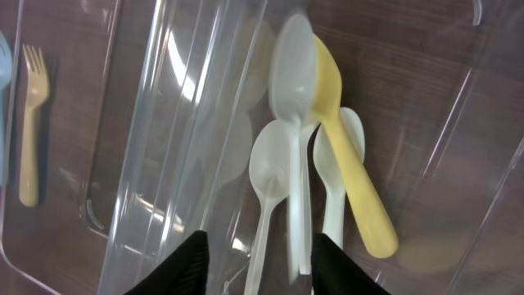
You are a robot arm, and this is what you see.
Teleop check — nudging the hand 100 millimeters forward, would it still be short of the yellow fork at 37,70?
yes
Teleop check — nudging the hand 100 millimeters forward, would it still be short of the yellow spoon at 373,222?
no
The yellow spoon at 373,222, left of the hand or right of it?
I'm going with right.
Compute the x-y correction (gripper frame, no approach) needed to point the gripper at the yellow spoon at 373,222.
Shift 75 millimeters to the right and 46 millimeters down.
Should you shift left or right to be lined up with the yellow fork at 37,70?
The yellow fork at 37,70? left.
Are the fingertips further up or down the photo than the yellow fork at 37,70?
In the photo, the fingertips appear further down.
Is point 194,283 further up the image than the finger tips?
No.
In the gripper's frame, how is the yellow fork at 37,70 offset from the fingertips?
Measured from the fingertips in gripper coordinates, the yellow fork at 37,70 lies 214 millimeters to the left, 32 millimeters up and 186 millimeters forward.
